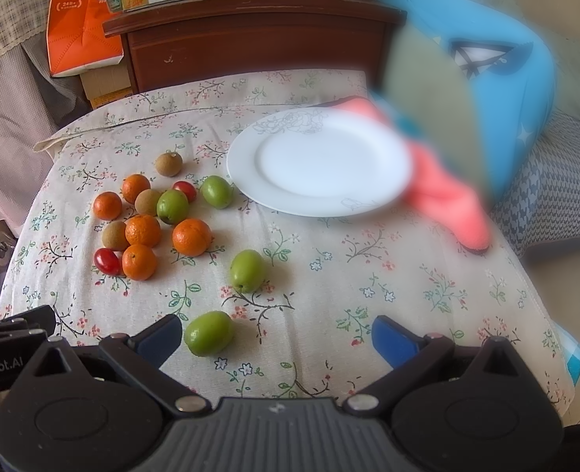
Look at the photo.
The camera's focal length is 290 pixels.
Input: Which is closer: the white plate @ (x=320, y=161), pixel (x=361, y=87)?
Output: white plate @ (x=320, y=161)
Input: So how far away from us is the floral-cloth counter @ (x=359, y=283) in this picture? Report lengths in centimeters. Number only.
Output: 23.3
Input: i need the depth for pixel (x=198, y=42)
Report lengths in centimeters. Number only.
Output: 37.2
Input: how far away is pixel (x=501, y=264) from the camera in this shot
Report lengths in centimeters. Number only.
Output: 25.8
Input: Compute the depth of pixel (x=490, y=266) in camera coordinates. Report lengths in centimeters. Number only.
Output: 25.5
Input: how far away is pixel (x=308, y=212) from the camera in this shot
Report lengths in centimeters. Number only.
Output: 25.3
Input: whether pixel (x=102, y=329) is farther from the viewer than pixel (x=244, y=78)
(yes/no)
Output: no
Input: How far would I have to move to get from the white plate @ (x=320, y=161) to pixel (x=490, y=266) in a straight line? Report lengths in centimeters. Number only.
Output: 21.9
